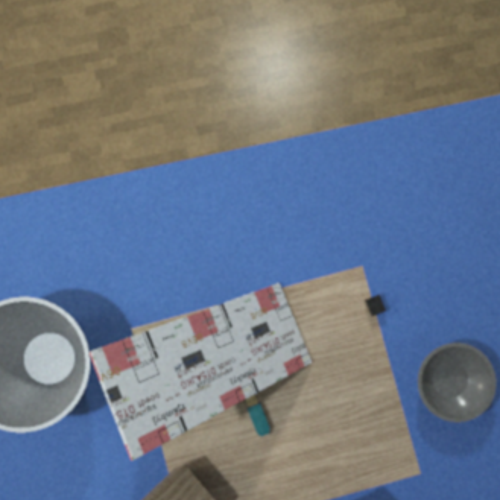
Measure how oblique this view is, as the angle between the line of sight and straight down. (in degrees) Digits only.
7
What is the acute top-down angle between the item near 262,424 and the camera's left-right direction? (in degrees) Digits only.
68
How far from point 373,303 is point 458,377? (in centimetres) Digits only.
14
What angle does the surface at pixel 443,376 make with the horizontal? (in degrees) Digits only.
1
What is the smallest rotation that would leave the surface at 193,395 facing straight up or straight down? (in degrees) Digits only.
41
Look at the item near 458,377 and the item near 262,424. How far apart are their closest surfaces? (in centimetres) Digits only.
18
